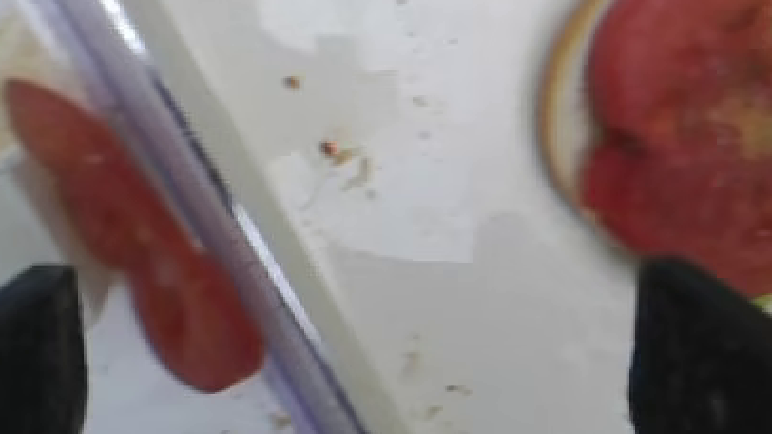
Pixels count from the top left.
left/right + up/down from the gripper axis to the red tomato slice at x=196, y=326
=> 0.037 m to the left; 0.056 m down
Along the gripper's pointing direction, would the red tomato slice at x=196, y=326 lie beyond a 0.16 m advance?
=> no
